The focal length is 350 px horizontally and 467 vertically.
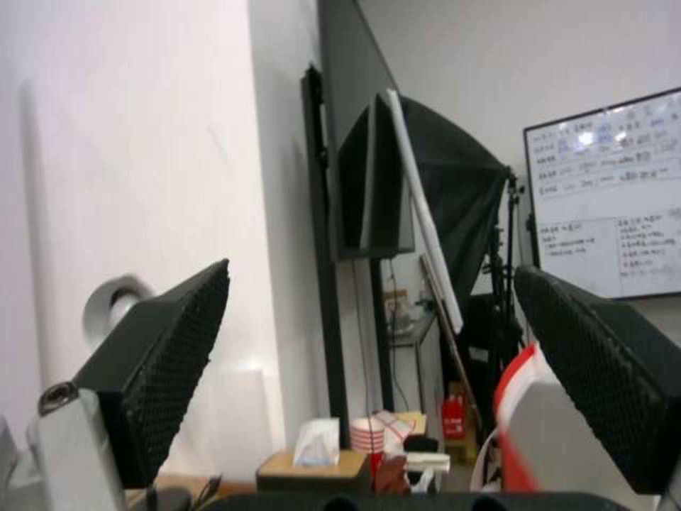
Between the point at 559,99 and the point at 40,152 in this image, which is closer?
the point at 40,152

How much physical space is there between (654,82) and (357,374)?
2.184m

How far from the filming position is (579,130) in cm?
206.6

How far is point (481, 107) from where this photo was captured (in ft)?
7.627

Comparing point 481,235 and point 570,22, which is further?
point 570,22

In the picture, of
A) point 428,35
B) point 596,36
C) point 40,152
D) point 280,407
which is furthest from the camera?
point 428,35

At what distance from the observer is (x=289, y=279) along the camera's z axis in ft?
3.093

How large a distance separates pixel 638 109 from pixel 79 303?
275.1 centimetres

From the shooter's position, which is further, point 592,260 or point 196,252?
point 592,260

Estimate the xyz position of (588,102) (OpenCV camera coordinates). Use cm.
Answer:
(149.6, -69.8, 209.3)

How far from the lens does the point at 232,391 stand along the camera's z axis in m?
0.828

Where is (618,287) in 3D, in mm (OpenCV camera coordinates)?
(1642, 145, 2043)

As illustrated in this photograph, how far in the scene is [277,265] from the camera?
0.896 m

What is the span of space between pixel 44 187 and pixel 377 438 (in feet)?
4.020

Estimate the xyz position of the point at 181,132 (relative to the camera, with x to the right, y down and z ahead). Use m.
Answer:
(-0.409, -0.233, 0.871)

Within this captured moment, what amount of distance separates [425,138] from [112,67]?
941 mm

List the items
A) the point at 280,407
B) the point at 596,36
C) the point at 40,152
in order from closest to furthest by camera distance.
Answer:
1. the point at 280,407
2. the point at 40,152
3. the point at 596,36

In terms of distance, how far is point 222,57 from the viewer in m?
0.819

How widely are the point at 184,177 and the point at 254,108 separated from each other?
0.754 ft

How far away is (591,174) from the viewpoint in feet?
6.725

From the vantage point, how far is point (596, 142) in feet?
6.677

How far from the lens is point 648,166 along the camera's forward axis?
1956 millimetres

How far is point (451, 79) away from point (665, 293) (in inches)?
62.65
